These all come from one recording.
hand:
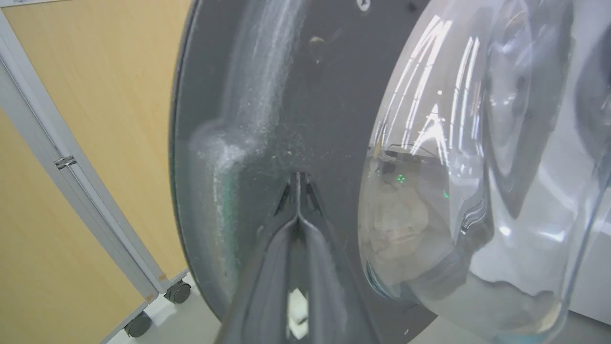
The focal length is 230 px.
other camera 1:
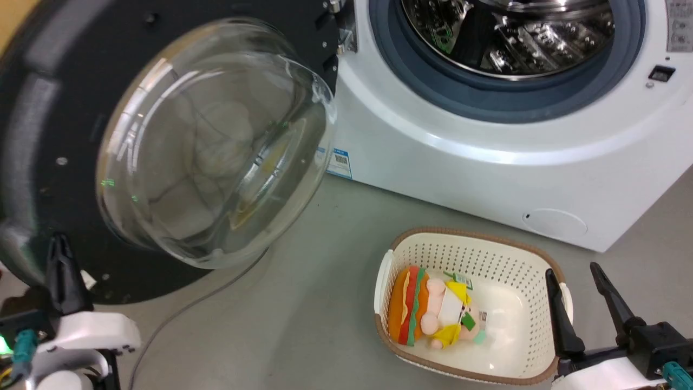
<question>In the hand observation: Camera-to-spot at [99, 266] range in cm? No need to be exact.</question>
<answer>49 cm</answer>
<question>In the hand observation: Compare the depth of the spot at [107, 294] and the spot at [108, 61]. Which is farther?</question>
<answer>The spot at [107, 294]</answer>
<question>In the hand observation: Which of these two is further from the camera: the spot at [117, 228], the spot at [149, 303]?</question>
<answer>The spot at [149, 303]</answer>
